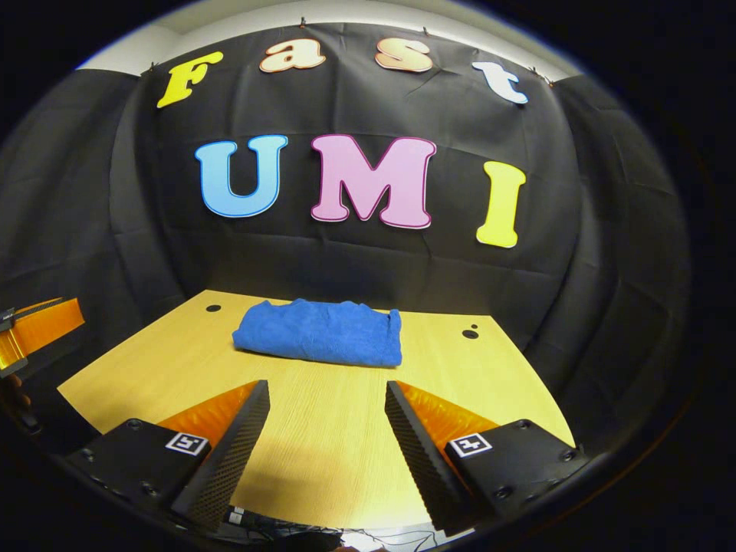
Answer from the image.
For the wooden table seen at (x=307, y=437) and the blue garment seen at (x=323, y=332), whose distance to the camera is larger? The blue garment is more distant.
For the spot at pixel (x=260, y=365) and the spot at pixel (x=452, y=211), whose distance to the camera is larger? The spot at pixel (x=452, y=211) is more distant.
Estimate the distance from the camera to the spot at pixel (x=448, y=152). Roughly 61.6 cm.
